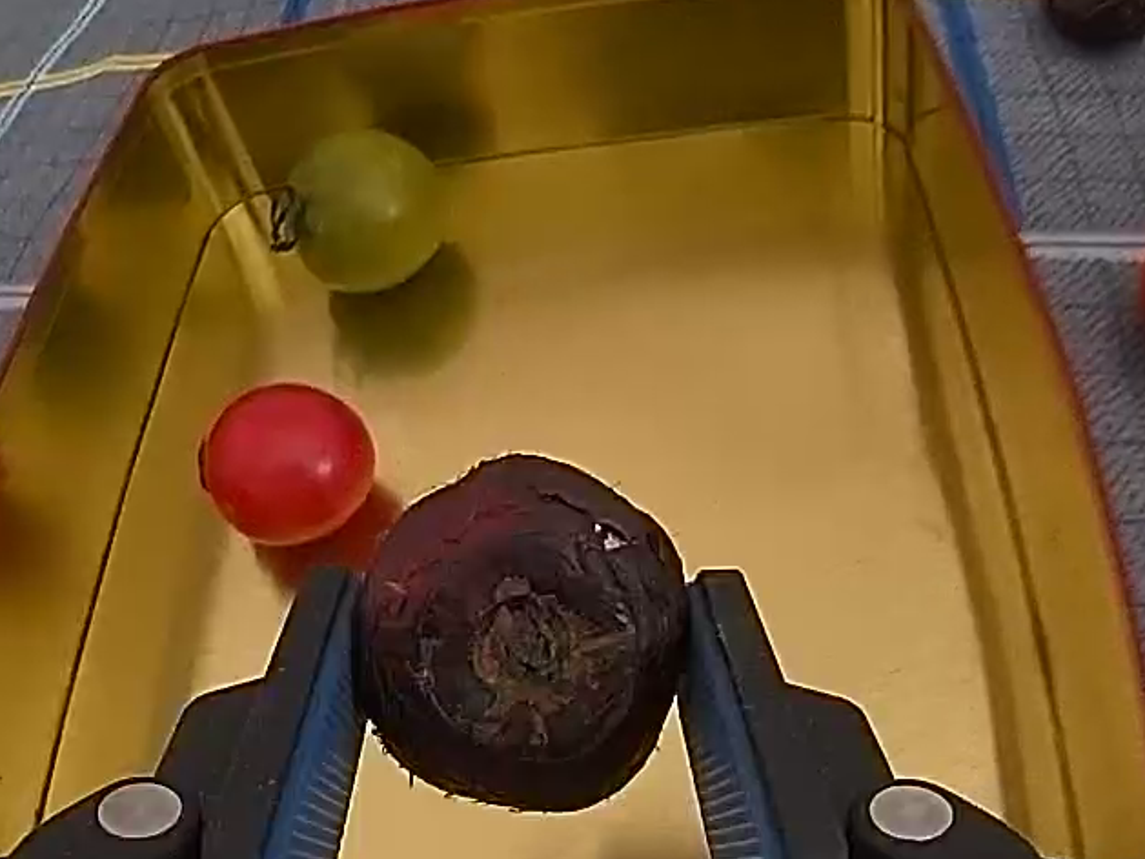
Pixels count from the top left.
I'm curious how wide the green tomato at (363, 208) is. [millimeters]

36

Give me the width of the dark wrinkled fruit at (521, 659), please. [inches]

1.3

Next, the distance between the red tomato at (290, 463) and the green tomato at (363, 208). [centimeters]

6.3

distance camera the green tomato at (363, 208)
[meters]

0.234

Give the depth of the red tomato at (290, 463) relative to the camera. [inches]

7.6

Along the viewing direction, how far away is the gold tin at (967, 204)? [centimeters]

19.0

